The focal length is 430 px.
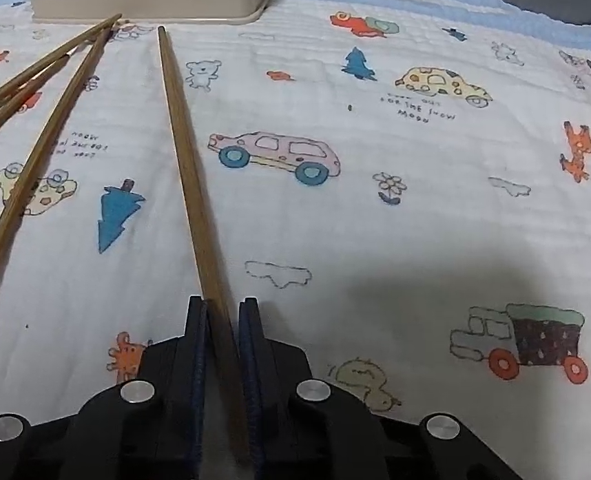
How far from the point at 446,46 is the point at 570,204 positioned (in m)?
0.133

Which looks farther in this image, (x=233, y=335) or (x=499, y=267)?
(x=499, y=267)

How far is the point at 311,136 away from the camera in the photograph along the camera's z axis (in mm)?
183

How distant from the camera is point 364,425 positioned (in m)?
0.074

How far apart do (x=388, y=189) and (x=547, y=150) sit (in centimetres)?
10.0

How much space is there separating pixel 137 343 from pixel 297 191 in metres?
0.082

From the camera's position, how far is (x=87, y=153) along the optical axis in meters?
0.170

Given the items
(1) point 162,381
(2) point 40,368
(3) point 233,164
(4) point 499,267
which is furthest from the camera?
(3) point 233,164

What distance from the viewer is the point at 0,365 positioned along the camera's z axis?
0.370ft

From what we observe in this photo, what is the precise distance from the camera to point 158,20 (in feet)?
0.811

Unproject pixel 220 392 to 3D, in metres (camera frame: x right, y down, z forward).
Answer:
(-0.021, 0.045, 0.117)

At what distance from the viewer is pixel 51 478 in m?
0.060

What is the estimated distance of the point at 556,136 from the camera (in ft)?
0.638

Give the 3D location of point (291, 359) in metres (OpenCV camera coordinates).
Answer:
(0.000, 0.028, 0.098)

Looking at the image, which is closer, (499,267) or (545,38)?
(499,267)

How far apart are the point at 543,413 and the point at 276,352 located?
9.4cm

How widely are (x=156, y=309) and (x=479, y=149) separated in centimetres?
15.6

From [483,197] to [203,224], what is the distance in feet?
0.377

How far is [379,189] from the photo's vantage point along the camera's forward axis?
16.7cm

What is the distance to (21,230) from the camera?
0.144 meters

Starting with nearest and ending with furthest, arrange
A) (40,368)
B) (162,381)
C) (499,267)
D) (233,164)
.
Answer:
(162,381), (40,368), (499,267), (233,164)

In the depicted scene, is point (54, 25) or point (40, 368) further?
point (54, 25)

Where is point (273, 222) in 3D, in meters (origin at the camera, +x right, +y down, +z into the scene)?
(-0.008, -0.007, 0.155)
